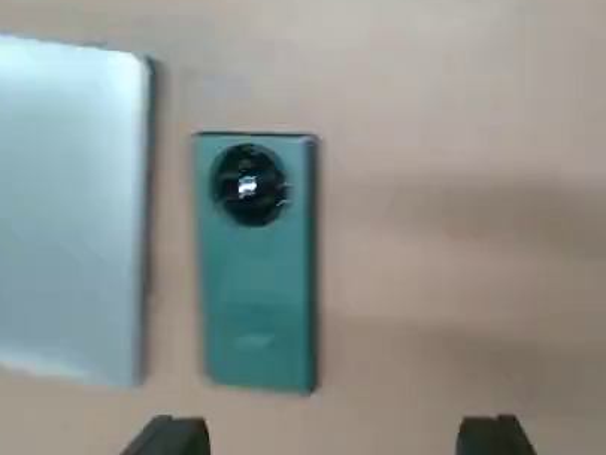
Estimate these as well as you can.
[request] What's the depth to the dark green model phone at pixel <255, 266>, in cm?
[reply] About 33.8 centimetres from the camera.
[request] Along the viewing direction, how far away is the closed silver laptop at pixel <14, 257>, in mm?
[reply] Somewhere near 386 millimetres.
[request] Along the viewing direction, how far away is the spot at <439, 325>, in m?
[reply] 0.321 metres or so.
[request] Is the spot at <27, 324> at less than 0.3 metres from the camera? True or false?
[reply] false
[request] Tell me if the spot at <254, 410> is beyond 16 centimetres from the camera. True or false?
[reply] true
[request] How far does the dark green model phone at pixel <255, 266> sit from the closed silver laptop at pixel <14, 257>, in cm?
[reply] It comes to 16.2 centimetres.
